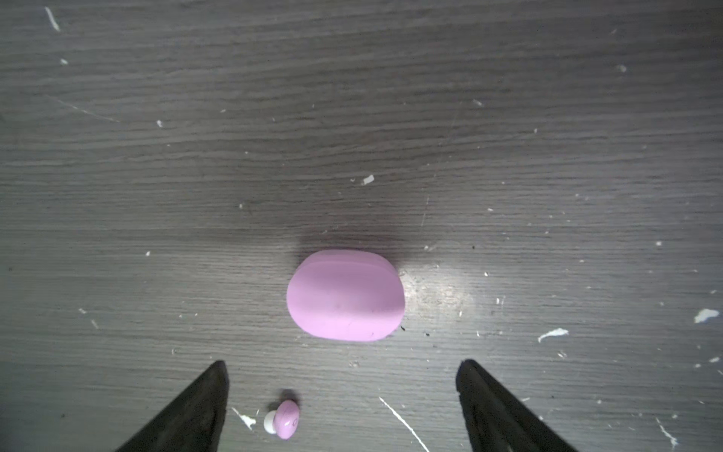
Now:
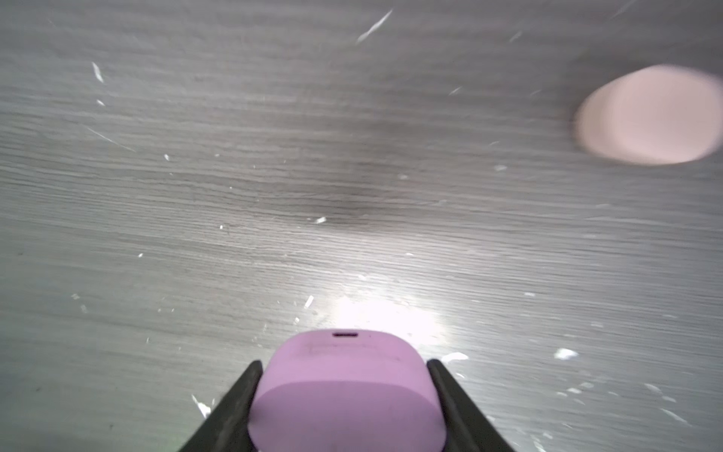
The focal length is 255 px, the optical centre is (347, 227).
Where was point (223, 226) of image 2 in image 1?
[242, 204]
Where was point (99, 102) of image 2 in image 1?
[64, 61]
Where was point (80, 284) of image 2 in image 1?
[84, 296]
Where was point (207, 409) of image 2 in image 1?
[251, 422]
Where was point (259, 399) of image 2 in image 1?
moved
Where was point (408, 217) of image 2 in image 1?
[486, 161]
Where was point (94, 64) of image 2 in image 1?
[47, 10]
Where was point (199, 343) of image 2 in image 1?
[233, 350]
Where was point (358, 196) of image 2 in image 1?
[417, 140]
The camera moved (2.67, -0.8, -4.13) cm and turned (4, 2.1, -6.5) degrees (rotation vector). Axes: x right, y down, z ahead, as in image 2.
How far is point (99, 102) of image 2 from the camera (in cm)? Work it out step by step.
Match in image 1: (64, 61)
Lens distortion: small, but non-square pixels can throw off triangulation
Estimated depth: about 17.6 cm
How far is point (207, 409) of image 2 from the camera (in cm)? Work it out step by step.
Match in image 1: (251, 422)
Lens distortion: small, but non-square pixels can throw off triangulation
Estimated depth: about 21.0 cm
